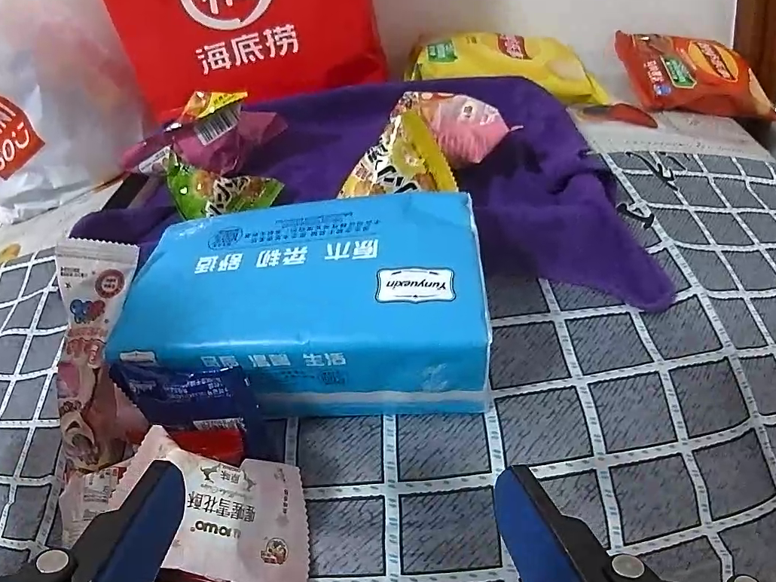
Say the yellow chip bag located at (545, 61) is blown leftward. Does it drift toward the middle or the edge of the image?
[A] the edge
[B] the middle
B
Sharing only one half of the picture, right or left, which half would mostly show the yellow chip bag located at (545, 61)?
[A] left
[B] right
B
